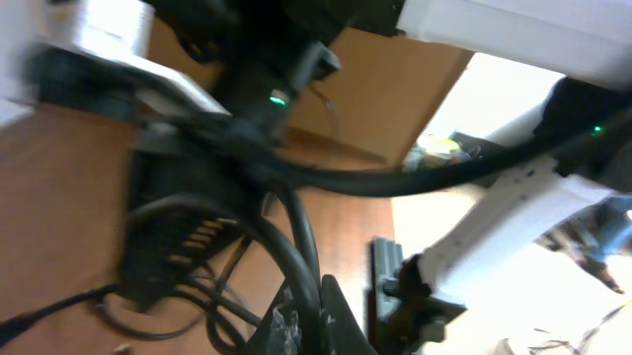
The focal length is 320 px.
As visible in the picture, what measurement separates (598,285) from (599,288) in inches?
1.03

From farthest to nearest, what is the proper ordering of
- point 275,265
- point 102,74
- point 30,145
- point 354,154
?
point 354,154, point 30,145, point 275,265, point 102,74

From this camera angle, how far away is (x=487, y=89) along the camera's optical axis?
2.18m

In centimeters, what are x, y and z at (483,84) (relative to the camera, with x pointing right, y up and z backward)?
(113.2, 63.7, -216.4)

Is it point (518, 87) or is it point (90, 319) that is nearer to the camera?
point (90, 319)

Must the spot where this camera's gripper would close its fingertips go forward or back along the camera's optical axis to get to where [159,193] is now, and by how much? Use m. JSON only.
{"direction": "forward", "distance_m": 0.061}

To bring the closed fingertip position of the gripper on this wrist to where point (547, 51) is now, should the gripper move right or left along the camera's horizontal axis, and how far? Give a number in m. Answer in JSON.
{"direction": "right", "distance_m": 0.144}

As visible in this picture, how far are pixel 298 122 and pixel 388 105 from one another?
24.9 centimetres

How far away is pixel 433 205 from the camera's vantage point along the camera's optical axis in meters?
2.25

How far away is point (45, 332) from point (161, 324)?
12.3cm

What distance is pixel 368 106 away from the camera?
0.84 meters

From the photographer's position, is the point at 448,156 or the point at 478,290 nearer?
the point at 478,290

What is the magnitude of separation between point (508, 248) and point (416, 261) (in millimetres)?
114

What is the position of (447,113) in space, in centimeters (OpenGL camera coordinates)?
(95.6, 46.9, -233.3)

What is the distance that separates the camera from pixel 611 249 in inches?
88.50

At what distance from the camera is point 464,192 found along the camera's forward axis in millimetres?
2531

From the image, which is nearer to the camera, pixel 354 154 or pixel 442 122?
pixel 354 154

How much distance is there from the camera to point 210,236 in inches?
6.82

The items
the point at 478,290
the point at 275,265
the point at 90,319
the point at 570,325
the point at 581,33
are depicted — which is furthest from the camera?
the point at 570,325

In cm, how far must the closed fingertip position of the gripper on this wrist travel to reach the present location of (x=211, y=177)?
9.4

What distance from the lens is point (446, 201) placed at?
234.4 cm

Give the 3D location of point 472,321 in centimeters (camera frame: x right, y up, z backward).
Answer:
(78.5, -72.6, -160.2)

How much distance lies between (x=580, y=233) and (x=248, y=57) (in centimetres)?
293.7

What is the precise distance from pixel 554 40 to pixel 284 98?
16.8 cm

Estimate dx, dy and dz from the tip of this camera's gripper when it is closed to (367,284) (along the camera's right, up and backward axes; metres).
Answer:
(0.091, -0.154, -0.469)

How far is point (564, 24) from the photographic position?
18.7 centimetres

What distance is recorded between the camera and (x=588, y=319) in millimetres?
1851
